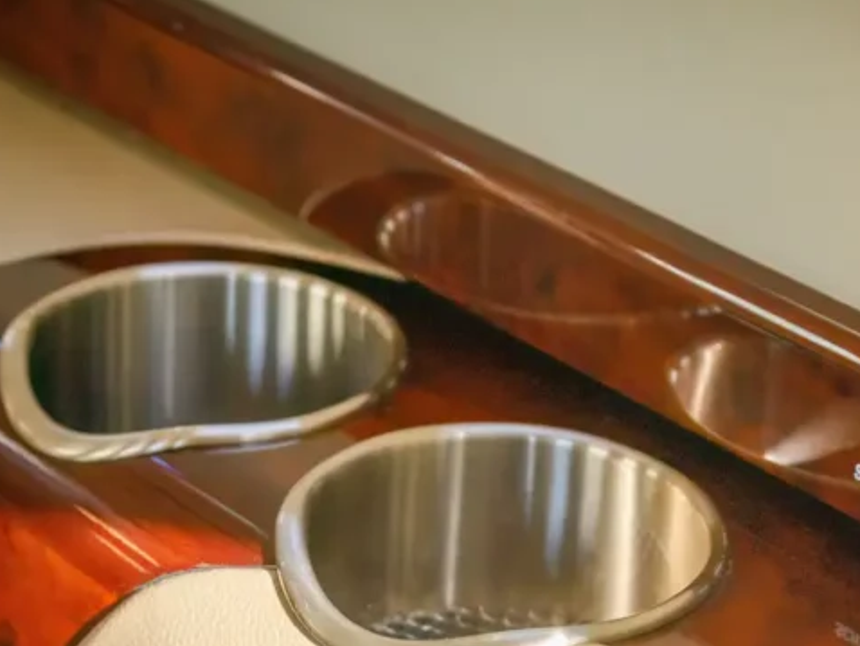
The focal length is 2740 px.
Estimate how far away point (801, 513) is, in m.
0.524
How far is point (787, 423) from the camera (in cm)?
51.4
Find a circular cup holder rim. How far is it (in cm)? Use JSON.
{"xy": [488, 643], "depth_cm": 48.7}
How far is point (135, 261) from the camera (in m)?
0.591
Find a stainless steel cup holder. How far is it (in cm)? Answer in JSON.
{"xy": [492, 546], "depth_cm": 55.3}
